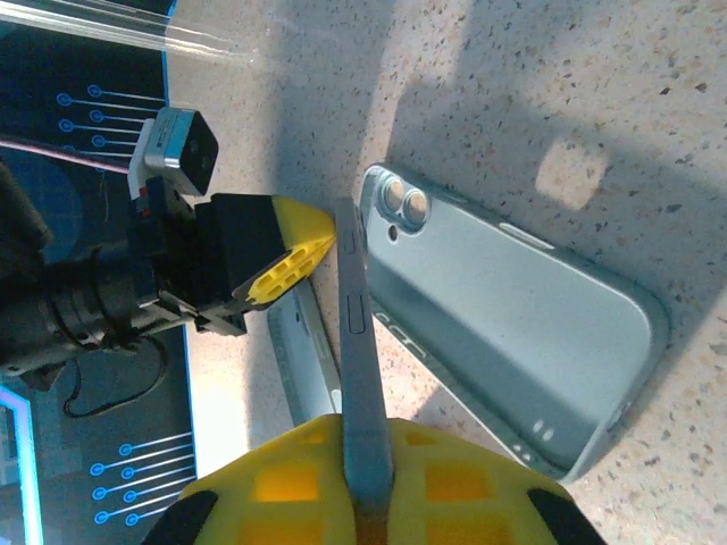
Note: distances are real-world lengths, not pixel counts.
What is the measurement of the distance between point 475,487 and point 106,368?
734 millimetres

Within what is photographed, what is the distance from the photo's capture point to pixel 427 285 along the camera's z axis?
208mm

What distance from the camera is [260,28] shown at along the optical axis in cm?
34.9

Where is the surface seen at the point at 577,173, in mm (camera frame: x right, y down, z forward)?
(69, -34, 144)

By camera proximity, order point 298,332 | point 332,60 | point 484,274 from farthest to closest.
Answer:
point 298,332 → point 332,60 → point 484,274

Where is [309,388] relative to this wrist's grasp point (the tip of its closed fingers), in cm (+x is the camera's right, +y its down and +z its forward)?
(-4.1, 4.4, 22.2)

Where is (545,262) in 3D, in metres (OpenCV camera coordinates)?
(0.064, -0.005, 0.156)

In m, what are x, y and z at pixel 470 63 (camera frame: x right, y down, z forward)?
(0.042, -0.086, 0.177)

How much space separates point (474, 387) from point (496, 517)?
134mm

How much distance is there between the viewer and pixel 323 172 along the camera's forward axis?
282mm

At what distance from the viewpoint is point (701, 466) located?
120mm

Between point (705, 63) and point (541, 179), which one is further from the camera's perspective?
point (541, 179)

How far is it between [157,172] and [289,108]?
0.11 meters

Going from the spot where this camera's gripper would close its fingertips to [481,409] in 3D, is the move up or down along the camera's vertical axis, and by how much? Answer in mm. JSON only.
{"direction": "down", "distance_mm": 20}

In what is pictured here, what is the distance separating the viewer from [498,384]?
0.581 feet

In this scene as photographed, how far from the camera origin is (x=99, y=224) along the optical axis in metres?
0.66

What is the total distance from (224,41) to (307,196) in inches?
9.15

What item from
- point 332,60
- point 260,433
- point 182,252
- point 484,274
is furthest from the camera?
point 260,433

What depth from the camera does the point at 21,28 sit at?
1.979 feet

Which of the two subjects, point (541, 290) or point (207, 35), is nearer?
point (541, 290)

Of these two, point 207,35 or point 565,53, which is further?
point 207,35

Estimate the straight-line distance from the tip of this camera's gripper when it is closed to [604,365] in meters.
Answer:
0.09

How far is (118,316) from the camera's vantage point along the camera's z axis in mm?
236

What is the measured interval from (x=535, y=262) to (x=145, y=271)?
6.78 inches

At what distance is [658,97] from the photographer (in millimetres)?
123

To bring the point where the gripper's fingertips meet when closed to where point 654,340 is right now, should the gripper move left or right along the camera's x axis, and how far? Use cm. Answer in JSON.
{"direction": "right", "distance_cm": 8.1}

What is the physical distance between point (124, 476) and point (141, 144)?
62.0 cm
